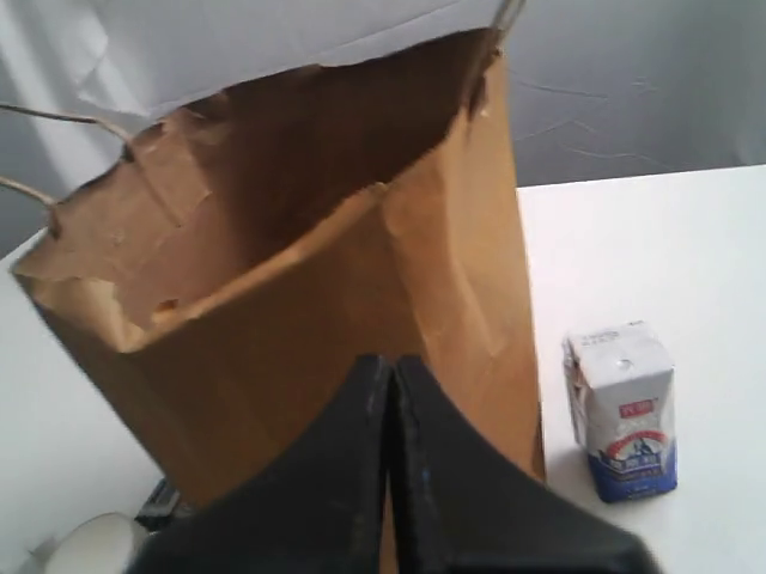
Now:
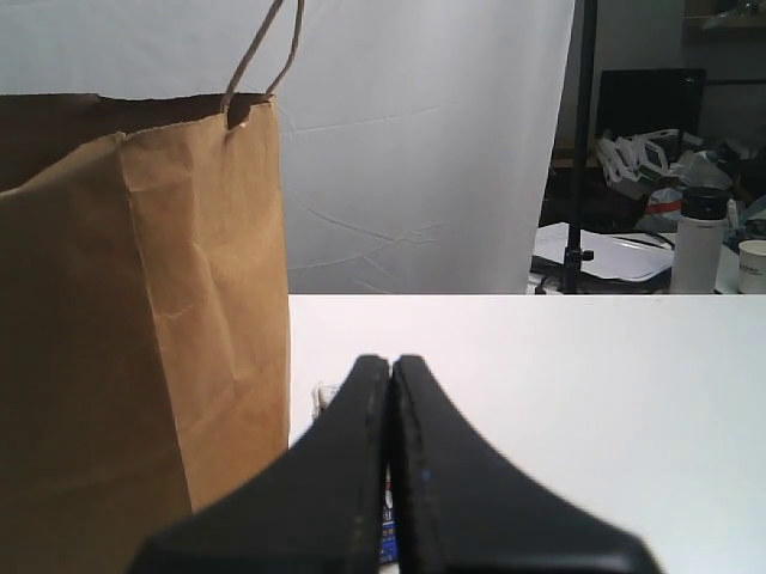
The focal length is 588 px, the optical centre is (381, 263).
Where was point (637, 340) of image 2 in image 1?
out of view
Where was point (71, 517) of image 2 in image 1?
hidden
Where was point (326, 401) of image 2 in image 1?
[578, 357]
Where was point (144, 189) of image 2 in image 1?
[405, 230]
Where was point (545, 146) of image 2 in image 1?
out of view
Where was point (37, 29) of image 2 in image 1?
out of view
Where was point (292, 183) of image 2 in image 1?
hidden
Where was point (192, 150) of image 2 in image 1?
[442, 171]
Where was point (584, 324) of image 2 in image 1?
out of view
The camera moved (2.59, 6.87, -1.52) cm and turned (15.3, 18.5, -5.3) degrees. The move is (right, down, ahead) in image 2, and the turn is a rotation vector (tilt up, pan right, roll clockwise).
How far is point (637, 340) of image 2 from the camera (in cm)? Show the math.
Match in image 1: out of view, so can't triangulate
Estimated depth ≈ 60.1 cm
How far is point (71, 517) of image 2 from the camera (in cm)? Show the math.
Match in image 1: hidden, so can't triangulate
Estimated depth ≈ 24.9 cm
